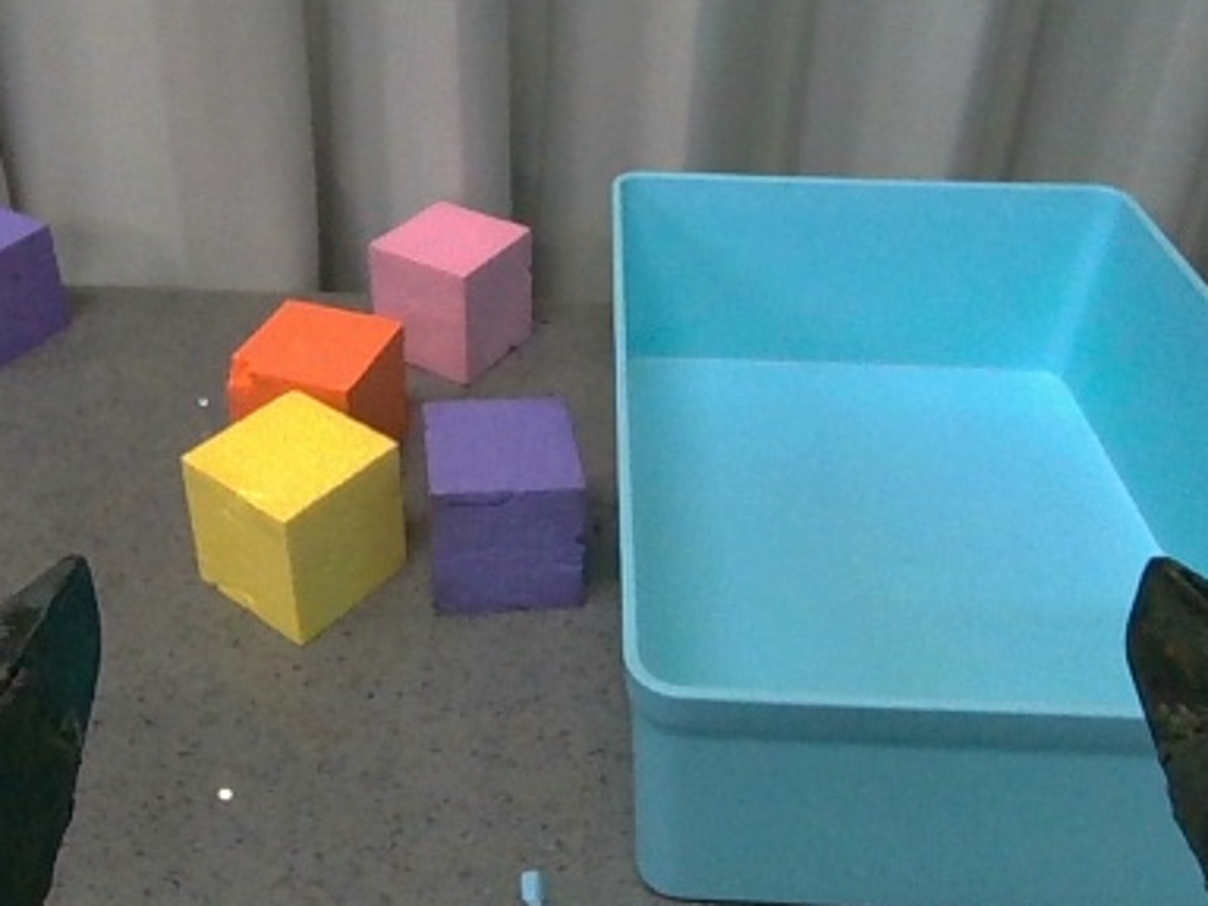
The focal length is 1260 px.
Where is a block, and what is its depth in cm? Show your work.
Position in the image: (290, 498)
Edge pixels: (232, 425), (367, 595)
Apparent span = sqrt((367 - 232)^2 + (595 - 425)^2) = 217 px
Actual span ≈ 8.5 cm
Distance from the camera = focal length * actual span / apparent span = 1260 * 8.5 / 217 = 49.4 cm
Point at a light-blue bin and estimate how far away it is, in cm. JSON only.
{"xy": [929, 407], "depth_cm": 61.0}
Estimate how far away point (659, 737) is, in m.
0.34
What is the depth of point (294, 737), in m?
0.44
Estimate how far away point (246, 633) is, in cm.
48.0
